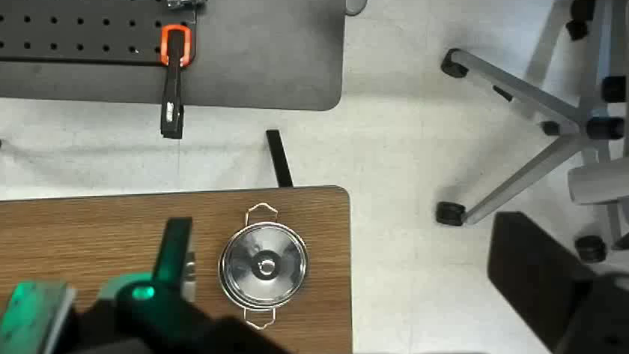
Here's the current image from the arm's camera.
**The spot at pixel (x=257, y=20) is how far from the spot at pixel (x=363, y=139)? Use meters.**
~0.79 m

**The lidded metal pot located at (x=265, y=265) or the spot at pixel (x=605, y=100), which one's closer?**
The lidded metal pot located at (x=265, y=265) is closest.

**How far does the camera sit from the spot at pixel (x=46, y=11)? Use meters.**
The depth is 0.52 m.

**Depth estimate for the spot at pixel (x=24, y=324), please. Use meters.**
0.10 m from the camera.

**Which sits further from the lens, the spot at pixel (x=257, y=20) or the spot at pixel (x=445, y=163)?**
The more distant is the spot at pixel (x=445, y=163).

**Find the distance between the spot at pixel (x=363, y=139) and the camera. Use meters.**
Looks like 1.36 m.

